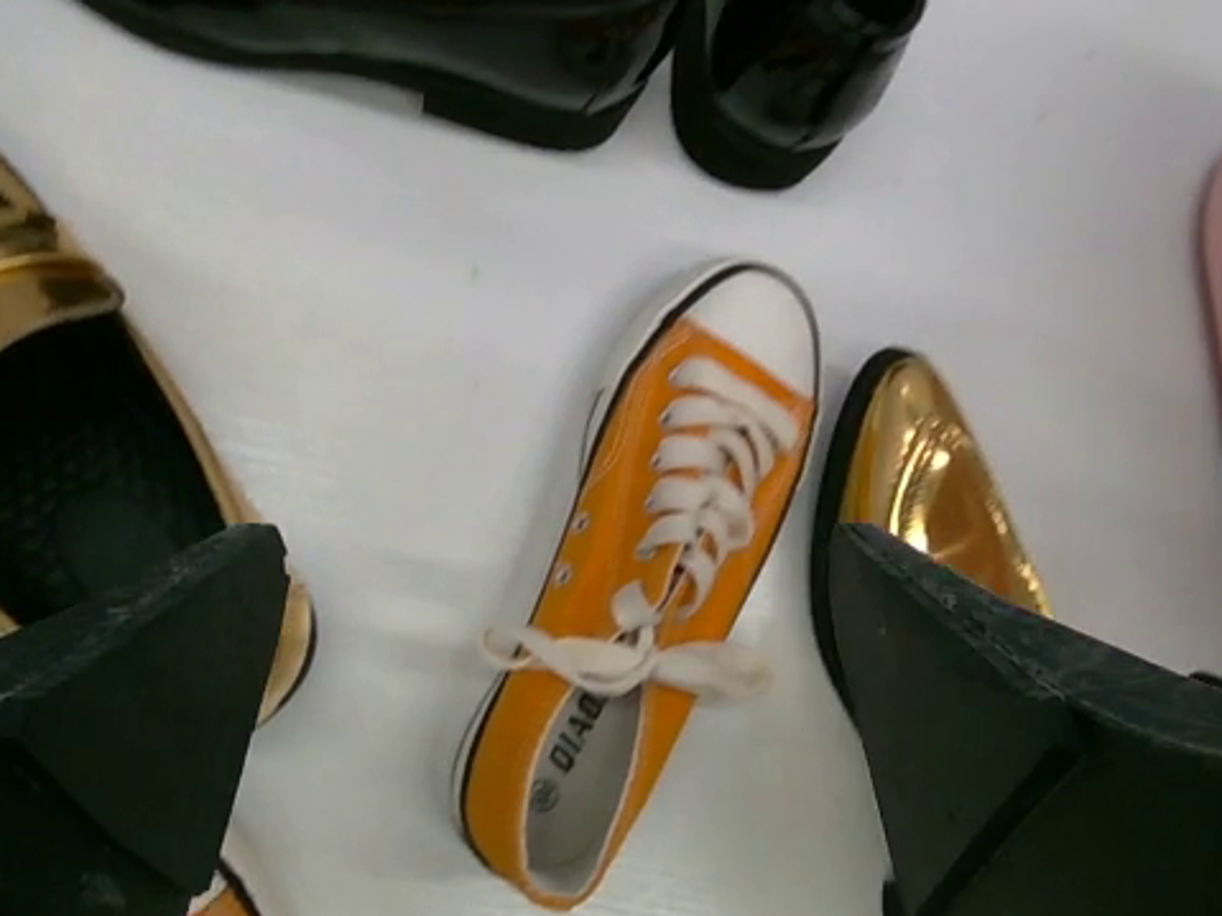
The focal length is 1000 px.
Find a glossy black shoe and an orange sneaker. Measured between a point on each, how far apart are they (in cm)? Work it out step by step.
Glossy black shoe: at (809, 1), depth ~ 34.8 cm
Orange sneaker: at (707, 396), depth ~ 35.9 cm
Gap across the image ~ 14.3 cm
Depth gap = 35.9 - 34.8 = 1.1 cm
Total distance = sqrt(gap across the image**2 + depth gap**2) = sqrt(14.3**2 + 1.1**2) = 14.3 cm
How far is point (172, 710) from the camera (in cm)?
11.0
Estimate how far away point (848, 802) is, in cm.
40.3
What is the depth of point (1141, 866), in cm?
6.6
